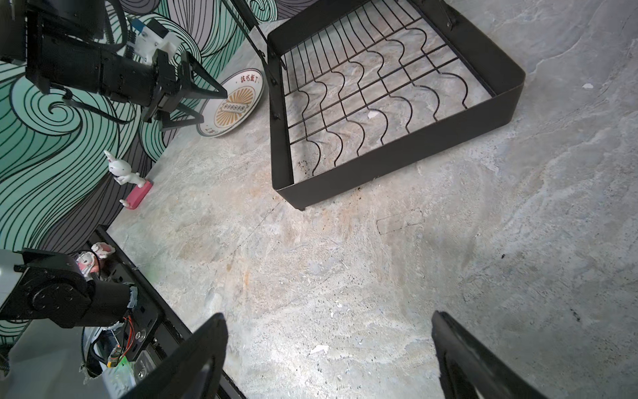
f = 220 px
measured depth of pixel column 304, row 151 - 37.3 centimetres.
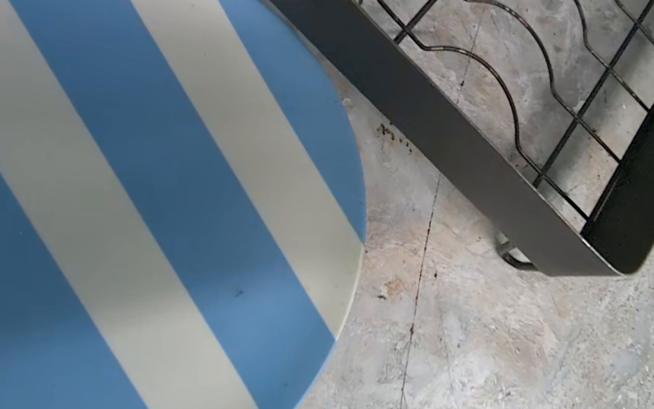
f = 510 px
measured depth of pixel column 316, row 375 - 21.5 centimetres.
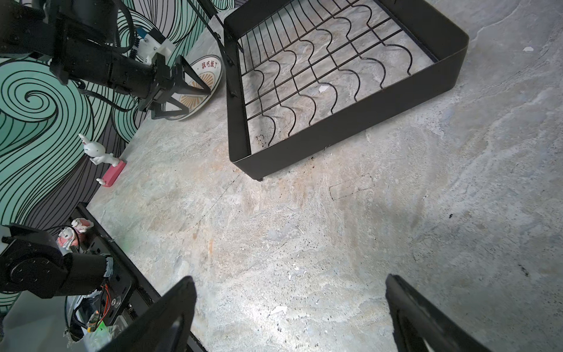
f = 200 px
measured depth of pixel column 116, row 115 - 58.5 centimetres.
